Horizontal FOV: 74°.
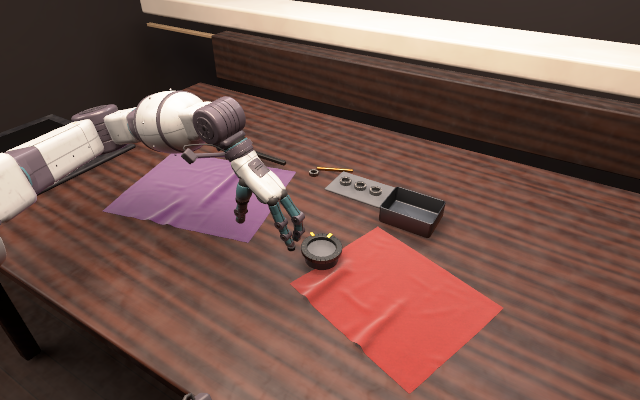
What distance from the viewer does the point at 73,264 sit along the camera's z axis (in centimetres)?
110.2

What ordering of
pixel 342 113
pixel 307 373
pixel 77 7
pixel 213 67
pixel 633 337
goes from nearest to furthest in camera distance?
pixel 307 373 < pixel 633 337 < pixel 77 7 < pixel 342 113 < pixel 213 67

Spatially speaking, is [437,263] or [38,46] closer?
[437,263]

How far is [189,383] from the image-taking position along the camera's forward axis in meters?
0.834

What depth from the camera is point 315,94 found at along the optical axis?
1.985 meters

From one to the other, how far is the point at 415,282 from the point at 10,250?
108.3cm

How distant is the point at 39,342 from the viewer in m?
1.770

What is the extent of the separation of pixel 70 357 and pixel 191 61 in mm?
2578

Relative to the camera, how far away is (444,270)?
109.2 centimetres

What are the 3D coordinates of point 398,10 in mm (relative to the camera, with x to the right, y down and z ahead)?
(510, -1232, 2746)

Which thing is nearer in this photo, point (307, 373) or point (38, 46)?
point (307, 373)

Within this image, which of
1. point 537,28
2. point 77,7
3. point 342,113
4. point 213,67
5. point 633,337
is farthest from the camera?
point 213,67

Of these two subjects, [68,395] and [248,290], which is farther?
[68,395]

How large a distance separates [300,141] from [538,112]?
881 mm

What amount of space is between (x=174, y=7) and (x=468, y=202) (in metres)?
1.976

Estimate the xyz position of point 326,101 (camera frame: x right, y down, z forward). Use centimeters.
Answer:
(3.0, -46.0, 197.2)

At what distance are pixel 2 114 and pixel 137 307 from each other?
217.8 centimetres

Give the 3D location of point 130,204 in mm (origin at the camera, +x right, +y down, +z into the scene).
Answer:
(-592, 14, 1319)

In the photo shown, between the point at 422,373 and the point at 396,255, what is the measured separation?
0.349 meters

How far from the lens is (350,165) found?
5.009 ft

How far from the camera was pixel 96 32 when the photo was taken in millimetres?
2786

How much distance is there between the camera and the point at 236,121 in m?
0.867

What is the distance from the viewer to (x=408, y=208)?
1.311m
